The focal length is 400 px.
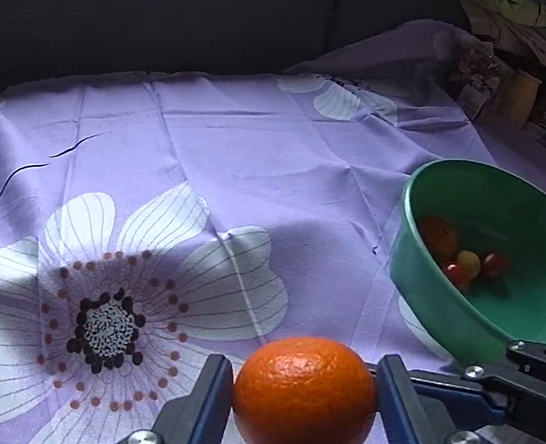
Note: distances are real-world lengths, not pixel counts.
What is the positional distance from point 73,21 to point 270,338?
484mm

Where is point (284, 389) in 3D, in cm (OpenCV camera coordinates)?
(0.3, 4.5, 10.0)

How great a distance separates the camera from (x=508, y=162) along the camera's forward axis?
53.0 cm

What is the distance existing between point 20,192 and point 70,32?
29.5 centimetres

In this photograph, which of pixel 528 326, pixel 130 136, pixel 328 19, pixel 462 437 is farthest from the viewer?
pixel 328 19

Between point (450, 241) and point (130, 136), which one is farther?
point (130, 136)

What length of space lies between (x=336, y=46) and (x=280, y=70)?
0.345ft

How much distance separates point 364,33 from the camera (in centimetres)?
59.2

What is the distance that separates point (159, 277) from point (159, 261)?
1.0cm

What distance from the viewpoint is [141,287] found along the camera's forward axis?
240mm

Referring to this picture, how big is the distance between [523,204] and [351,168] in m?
0.171

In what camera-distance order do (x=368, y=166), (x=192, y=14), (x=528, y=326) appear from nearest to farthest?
(x=528, y=326) → (x=368, y=166) → (x=192, y=14)

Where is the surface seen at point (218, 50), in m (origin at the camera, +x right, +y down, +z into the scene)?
(-0.082, -0.251, 0.539)

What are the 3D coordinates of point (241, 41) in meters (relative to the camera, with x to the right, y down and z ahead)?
(-0.051, -0.268, 0.546)

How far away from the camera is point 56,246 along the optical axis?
0.775ft

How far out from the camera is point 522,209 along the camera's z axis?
0.321m

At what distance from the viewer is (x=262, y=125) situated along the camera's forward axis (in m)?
0.434

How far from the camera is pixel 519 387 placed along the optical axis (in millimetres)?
105

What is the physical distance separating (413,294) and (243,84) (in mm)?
373

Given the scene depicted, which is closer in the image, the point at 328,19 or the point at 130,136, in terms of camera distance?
the point at 130,136

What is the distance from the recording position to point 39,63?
0.446 metres

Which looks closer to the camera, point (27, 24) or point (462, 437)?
point (462, 437)

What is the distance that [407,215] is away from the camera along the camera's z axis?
24.2 cm
